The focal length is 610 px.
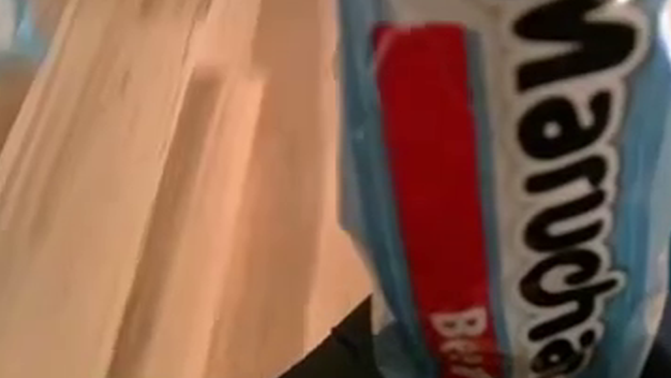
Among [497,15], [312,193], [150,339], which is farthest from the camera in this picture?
[312,193]

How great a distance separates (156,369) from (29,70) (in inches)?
8.02

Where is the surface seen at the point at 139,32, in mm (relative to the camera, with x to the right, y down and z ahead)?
(-118, -97, 403)

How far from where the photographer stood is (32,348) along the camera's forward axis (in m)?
0.31

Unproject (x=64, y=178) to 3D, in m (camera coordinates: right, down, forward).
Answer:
(-0.141, -0.006, 0.355)

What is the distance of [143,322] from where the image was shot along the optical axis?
1.026ft

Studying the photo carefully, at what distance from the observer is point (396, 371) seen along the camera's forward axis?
2.54 inches

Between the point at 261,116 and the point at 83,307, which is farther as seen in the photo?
the point at 261,116

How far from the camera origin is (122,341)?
1.014 ft

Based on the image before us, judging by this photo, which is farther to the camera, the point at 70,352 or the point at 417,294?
the point at 70,352

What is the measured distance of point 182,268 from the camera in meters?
0.32

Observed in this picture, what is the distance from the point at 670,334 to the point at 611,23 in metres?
0.04

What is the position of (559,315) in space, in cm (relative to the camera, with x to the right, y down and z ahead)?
(2.3, 1.3, 5.9)

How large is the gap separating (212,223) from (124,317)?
6.0cm

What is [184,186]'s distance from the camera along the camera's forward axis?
0.35 m

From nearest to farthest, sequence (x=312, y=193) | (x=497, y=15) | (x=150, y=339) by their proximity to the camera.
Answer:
(x=497, y=15) < (x=150, y=339) < (x=312, y=193)

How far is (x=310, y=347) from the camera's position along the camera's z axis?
298 mm

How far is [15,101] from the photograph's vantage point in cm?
38.3

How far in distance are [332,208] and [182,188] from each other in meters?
0.08

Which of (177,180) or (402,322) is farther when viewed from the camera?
(177,180)

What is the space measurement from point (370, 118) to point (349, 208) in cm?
1.0

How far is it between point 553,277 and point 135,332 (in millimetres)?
284

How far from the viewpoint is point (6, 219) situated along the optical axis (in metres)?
0.35
